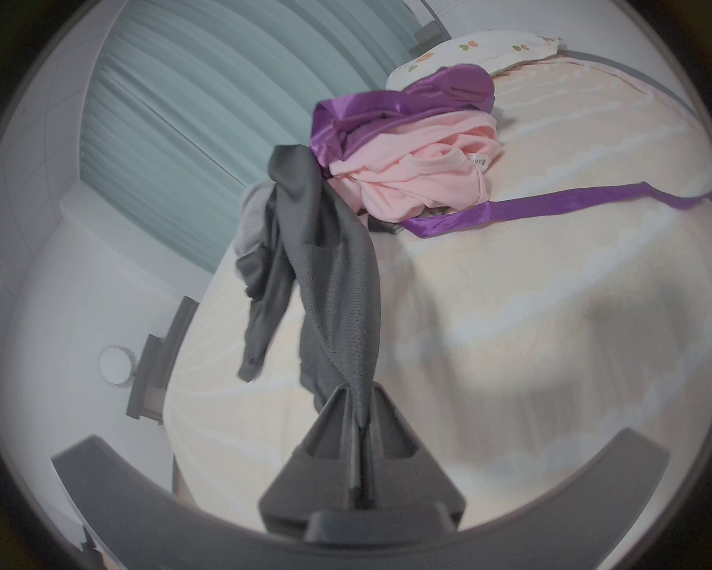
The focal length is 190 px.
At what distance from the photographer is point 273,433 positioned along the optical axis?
15.0 cm

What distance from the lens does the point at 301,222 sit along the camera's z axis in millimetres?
158

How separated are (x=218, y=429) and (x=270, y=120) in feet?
5.238

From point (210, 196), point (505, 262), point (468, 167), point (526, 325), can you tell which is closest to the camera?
point (526, 325)

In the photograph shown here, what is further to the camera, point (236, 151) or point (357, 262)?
point (236, 151)

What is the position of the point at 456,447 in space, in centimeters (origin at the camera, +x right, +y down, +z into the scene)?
(5.0, 8.0, 7.1)

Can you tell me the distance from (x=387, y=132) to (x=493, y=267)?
156 mm

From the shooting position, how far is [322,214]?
16.5 centimetres

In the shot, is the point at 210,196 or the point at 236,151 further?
the point at 210,196

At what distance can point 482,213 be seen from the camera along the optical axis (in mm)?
118

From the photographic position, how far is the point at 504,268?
0.099 m

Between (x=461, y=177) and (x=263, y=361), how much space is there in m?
0.279

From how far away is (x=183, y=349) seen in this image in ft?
2.633

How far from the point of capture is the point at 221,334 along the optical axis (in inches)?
15.25

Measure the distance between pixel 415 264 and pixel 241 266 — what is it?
0.263 m

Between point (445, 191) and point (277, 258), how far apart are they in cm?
21.4

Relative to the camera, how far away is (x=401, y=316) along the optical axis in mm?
131

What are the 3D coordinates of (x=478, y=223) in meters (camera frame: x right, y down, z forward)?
(0.087, -0.043, 0.119)

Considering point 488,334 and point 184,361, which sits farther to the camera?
point 184,361

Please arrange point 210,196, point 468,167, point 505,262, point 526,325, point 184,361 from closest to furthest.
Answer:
point 526,325 < point 505,262 < point 468,167 < point 184,361 < point 210,196

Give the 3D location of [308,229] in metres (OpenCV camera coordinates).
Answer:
(-0.038, -0.043, 0.145)

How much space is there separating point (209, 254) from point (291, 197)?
101.16 inches

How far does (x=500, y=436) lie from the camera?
6.1cm
